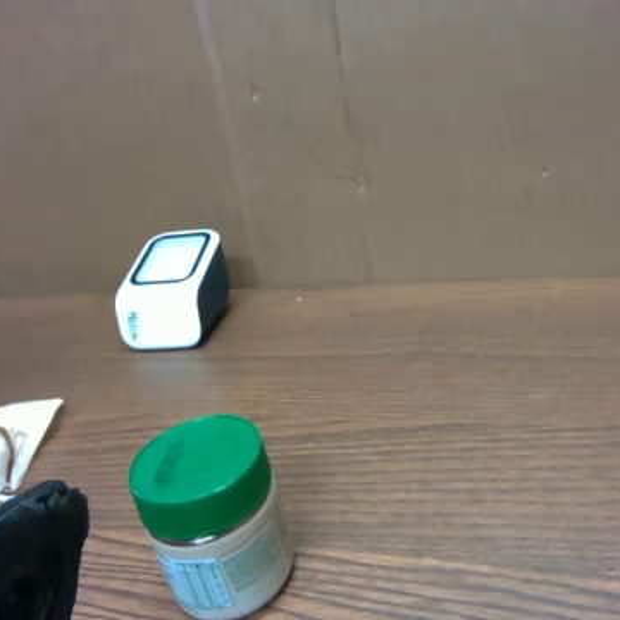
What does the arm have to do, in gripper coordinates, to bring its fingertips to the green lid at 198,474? left 0.082 m, down 0.110 m, forward 0.134 m
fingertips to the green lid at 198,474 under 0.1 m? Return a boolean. false
